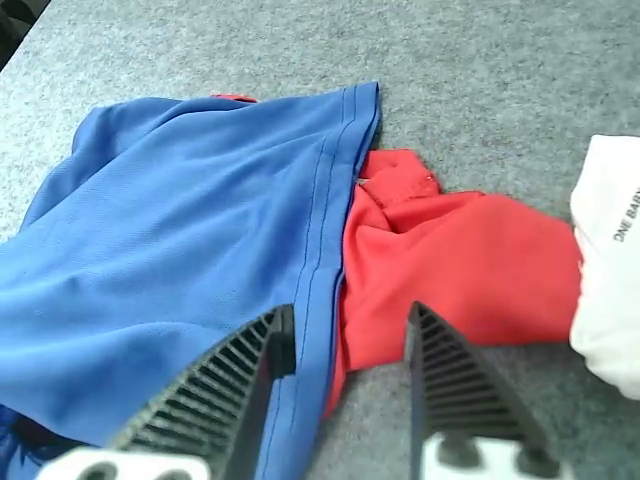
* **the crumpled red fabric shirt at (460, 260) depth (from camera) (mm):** 172
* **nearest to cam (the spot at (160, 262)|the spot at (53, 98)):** spot at (160, 262)
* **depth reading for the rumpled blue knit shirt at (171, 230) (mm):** 222
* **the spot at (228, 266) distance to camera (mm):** 209
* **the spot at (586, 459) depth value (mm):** 157
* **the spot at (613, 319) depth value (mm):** 154
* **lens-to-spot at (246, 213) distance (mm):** 221
